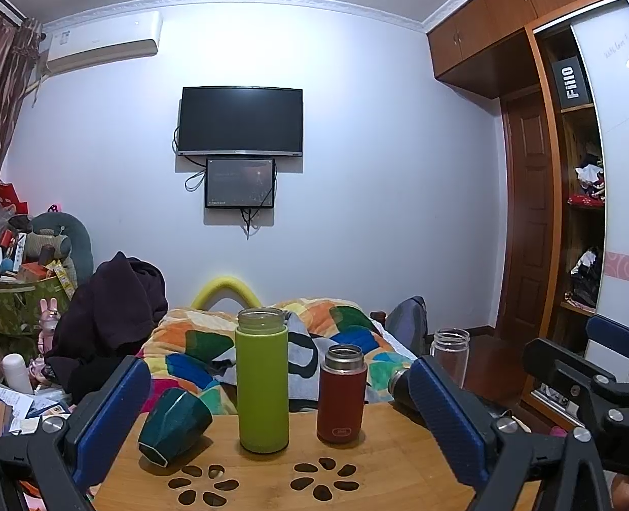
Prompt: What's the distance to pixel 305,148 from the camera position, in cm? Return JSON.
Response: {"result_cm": 185.3}

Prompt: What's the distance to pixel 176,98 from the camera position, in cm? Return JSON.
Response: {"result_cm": 161.8}

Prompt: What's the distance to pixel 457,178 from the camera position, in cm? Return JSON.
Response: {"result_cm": 215.0}

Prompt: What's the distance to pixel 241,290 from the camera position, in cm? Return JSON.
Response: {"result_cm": 184.0}

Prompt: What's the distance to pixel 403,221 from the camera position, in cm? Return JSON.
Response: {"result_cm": 206.4}

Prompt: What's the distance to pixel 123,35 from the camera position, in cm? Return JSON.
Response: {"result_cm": 133.0}

